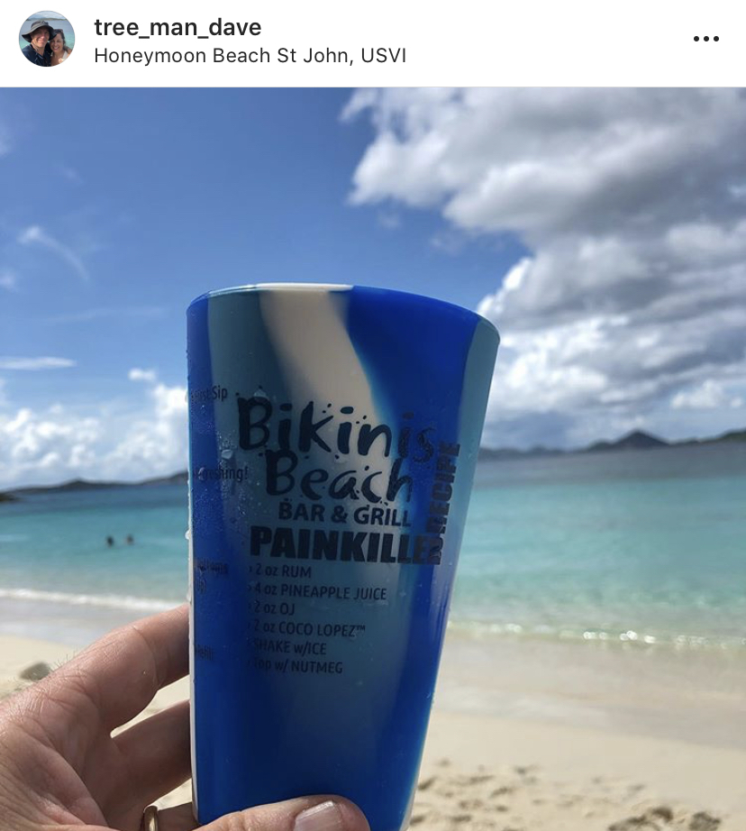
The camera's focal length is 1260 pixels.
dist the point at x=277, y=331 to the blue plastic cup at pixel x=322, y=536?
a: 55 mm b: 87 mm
a: 55 mm
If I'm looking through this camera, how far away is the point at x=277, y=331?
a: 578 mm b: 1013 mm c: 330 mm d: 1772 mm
c: 330 mm
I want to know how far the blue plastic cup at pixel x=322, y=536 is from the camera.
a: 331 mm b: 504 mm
a: 331 mm
